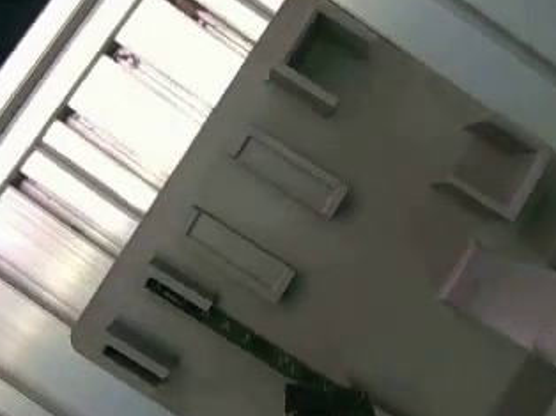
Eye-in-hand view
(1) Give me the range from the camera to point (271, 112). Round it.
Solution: roughly 34 cm
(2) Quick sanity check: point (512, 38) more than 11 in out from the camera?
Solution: yes
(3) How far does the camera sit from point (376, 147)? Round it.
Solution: roughly 34 cm
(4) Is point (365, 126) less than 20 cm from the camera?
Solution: no
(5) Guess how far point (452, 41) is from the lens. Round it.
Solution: roughly 35 cm
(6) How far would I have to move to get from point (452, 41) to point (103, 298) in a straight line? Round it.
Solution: roughly 21 cm
